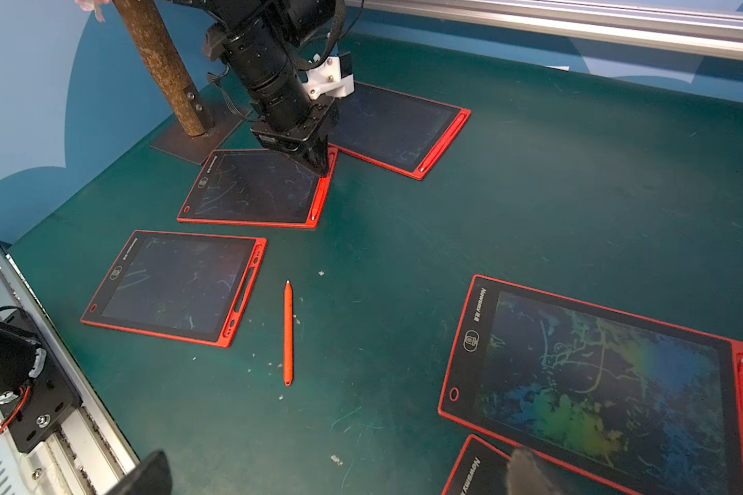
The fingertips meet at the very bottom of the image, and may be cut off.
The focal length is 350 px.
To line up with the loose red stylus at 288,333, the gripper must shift left.
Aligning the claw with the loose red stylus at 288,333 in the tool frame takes 50mm left and 136mm down.
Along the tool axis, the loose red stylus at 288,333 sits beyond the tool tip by 256mm.
